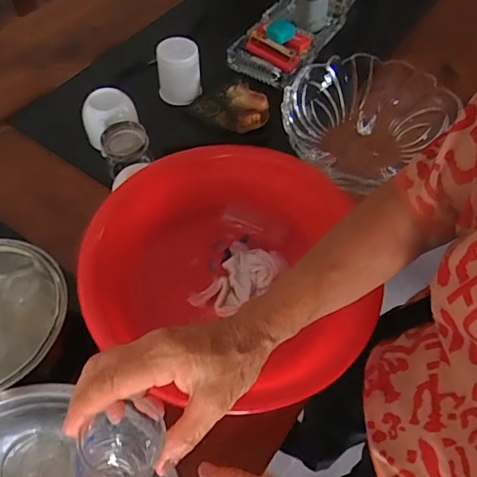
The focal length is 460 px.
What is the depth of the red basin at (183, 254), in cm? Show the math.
Endpoints: (77, 288), (383, 288)
Physical size ≈ 34.6 cm
Apparent size = 383 - 77 = 306 px
Depth = focal length · physical size / apparent size = 460 · 34.6 / 306 = 52.0 cm
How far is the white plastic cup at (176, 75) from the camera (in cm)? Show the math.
Endpoints: (176, 36), (181, 106)
Physical size ≈ 11.0 cm
Apparent size = √((181 - 176)² + (106 - 36)²) = 70 px
Depth = focal length · physical size / apparent size = 460 · 11.0 / 70 = 72.3 cm
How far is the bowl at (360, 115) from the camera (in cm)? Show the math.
Endpoints: (303, 160), (411, 65)
Physical size ≈ 20.0 cm
Apparent size = √((411 - 303)² + (160 - 65)²) = 144 px
Depth = focal length · physical size / apparent size = 460 · 20.0 / 144 = 63.9 cm
